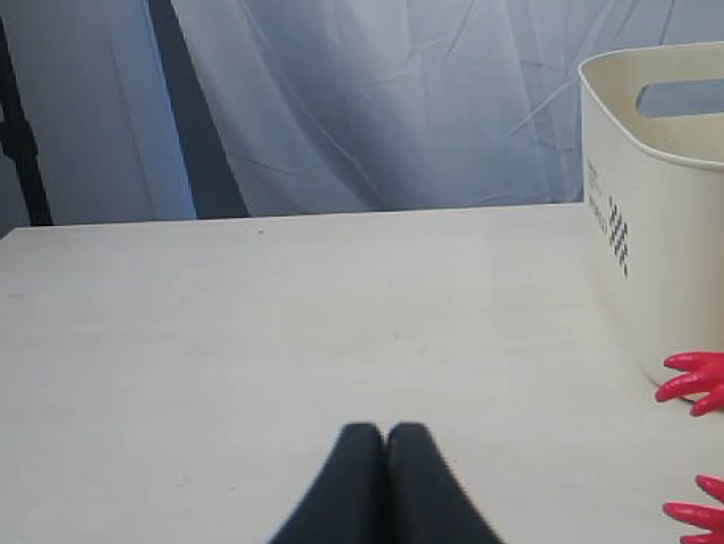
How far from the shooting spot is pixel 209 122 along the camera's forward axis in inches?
39.05

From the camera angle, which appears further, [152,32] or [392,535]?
[152,32]

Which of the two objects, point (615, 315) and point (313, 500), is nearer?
point (313, 500)

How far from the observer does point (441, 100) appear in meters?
0.826

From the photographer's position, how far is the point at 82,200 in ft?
3.712

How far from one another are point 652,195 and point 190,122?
0.743 metres

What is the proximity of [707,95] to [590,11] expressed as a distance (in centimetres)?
13.9

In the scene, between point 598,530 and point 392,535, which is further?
point 598,530

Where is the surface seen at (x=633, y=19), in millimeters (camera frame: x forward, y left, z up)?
(741, -259, 240)

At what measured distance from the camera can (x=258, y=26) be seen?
2.860 feet

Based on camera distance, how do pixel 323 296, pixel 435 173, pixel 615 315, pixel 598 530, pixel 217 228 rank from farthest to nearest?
1. pixel 435 173
2. pixel 217 228
3. pixel 323 296
4. pixel 615 315
5. pixel 598 530

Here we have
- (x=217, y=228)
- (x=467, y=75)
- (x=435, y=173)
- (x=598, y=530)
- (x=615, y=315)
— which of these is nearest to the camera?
(x=598, y=530)

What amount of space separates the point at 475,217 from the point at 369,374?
0.788 ft

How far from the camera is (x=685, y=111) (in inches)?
30.01

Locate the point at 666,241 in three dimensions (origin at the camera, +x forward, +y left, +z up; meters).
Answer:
(0.384, -0.151, 0.015)

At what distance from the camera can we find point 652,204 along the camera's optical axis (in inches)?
15.13

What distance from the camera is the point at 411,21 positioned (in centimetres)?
78.8

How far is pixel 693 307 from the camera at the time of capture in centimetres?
38.2

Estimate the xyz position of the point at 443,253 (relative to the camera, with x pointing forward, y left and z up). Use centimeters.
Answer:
(61.5, -6.5, 1.4)

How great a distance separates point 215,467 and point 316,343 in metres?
0.122

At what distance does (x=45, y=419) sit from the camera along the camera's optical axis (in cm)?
47.5

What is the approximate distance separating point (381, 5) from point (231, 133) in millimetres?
286

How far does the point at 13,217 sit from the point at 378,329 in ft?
2.270
